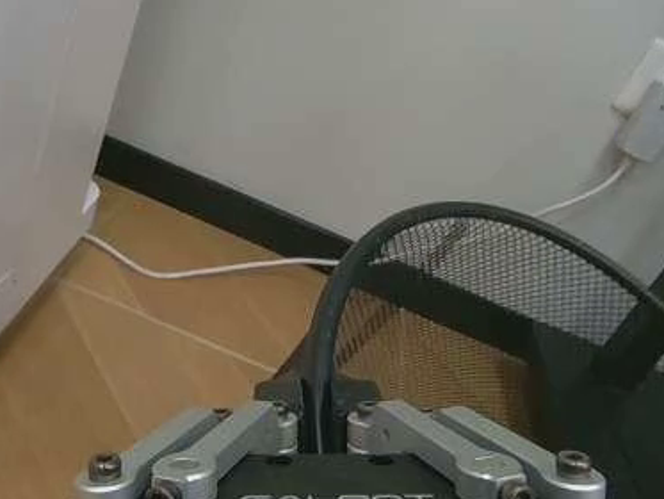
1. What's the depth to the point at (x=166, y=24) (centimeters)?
83.9 centimeters.
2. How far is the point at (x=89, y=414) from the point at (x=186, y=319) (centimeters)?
18.2 centimeters.
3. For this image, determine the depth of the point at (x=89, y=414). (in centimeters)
61.1 centimeters.
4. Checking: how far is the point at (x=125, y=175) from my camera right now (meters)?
0.934 meters.
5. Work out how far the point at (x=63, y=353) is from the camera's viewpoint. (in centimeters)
65.4 centimeters.
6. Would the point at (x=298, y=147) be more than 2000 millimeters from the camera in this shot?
Nope.
